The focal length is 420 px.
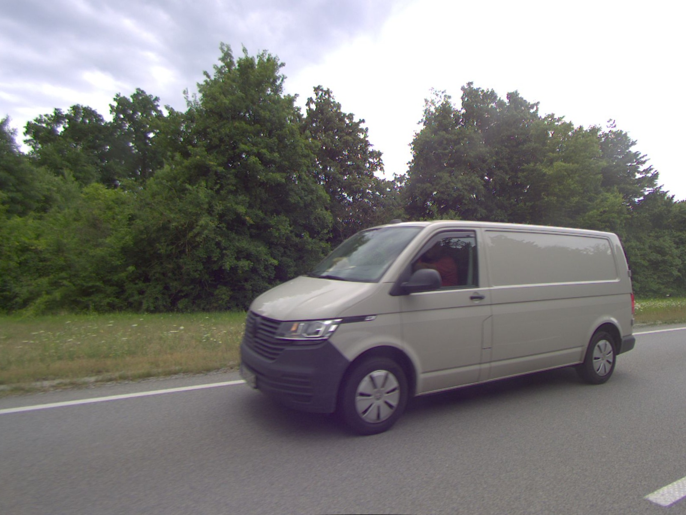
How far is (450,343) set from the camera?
4056 mm

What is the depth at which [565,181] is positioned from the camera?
24.0m

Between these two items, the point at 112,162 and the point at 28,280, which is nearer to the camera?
the point at 28,280

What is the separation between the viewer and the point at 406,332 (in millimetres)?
4152

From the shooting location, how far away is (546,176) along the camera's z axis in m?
25.7

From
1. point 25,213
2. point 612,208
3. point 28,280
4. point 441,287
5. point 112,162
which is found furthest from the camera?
point 112,162

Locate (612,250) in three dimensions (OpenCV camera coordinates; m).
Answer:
(3.65, -0.09, 5.50)

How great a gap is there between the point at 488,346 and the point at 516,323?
0.43 meters

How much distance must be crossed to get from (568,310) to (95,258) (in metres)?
16.0

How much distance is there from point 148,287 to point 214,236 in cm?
294

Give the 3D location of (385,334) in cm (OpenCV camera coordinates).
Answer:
(44, 76, 431)

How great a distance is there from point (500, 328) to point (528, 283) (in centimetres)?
57

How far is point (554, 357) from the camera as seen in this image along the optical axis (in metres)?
4.77

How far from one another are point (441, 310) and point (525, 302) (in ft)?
3.72

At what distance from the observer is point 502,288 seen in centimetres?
442

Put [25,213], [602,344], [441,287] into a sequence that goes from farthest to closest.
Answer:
[25,213]
[602,344]
[441,287]

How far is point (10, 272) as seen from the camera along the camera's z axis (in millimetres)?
15192

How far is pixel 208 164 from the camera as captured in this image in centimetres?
1697

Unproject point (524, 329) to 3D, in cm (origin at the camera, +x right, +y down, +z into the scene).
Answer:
(198, 76, 448)

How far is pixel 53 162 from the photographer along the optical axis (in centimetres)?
5199

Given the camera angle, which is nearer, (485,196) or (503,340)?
(503,340)

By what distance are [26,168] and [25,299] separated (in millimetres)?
28320
